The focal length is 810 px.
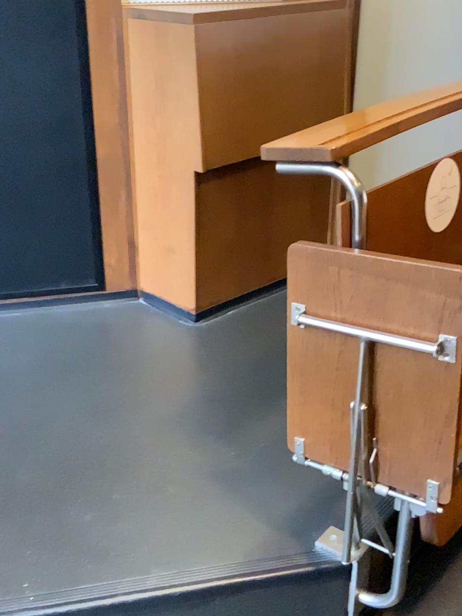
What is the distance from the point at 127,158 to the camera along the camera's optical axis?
2387 millimetres

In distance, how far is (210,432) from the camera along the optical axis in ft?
6.27

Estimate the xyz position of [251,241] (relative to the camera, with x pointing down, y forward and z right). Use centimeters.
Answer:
(-21, 254, 6)

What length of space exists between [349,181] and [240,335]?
1042 millimetres

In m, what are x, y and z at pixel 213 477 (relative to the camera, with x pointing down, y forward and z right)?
(0.37, 1.75, -0.04)

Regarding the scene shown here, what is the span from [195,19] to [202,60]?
109mm

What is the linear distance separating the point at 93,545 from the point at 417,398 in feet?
2.27

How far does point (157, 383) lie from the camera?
2121mm

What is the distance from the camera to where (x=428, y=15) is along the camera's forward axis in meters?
2.90

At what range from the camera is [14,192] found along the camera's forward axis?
238cm

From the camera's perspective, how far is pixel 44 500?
1.68m

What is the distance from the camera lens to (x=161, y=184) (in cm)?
237

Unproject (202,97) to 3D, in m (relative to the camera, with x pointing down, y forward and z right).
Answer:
(-0.57, 2.18, -0.08)

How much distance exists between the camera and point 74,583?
1.46 m

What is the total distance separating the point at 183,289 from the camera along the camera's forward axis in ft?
8.01

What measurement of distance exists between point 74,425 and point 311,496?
24.0 inches
